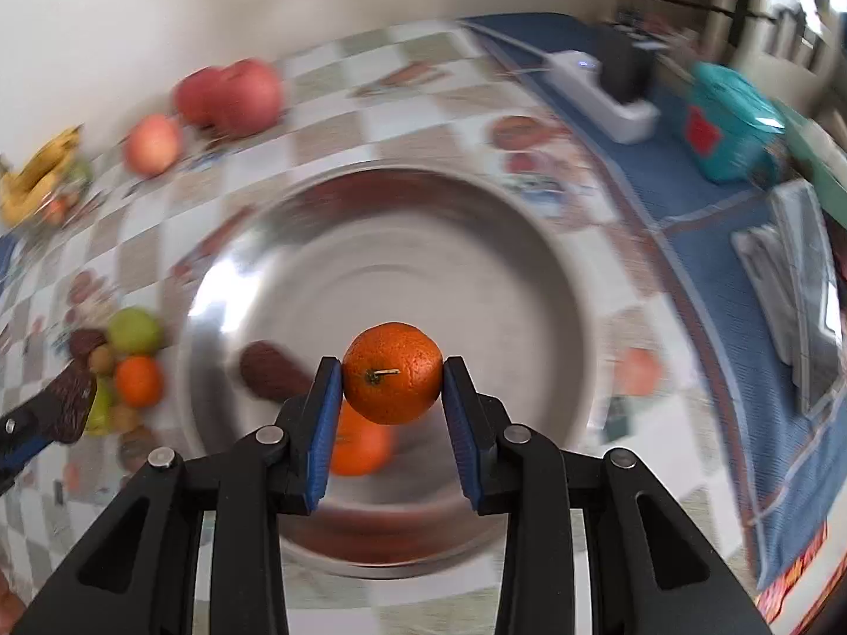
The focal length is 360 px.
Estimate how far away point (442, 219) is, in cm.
22.6
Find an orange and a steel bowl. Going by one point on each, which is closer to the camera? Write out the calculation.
Orange: at (391, 365), depth ≈ 10.7 cm
Steel bowl: at (361, 246), depth ≈ 23.6 cm
Compare the depths: 10.7 < 23.6
Answer: orange
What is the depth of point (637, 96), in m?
0.224
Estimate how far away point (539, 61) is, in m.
0.319
